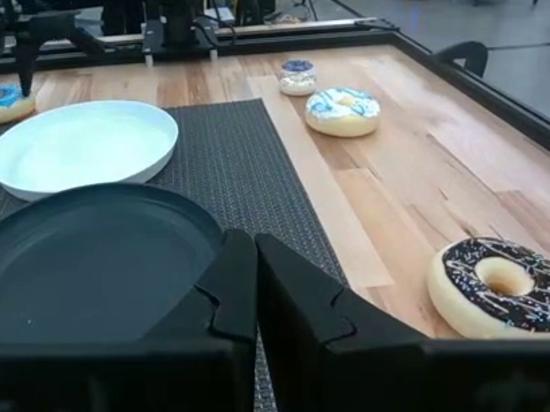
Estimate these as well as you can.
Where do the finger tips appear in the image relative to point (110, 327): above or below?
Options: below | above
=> above
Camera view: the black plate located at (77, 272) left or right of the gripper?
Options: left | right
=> left
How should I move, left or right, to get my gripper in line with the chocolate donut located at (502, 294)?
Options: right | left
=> right
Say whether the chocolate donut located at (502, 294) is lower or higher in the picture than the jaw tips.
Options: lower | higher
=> lower
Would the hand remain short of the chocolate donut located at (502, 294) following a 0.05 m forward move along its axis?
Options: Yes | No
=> Yes
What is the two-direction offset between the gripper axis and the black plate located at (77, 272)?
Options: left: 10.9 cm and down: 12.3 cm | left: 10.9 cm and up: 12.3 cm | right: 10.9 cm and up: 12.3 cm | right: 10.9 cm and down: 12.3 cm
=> left: 10.9 cm and down: 12.3 cm
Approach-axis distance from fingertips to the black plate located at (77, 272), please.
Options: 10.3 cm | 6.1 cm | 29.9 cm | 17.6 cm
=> 17.6 cm
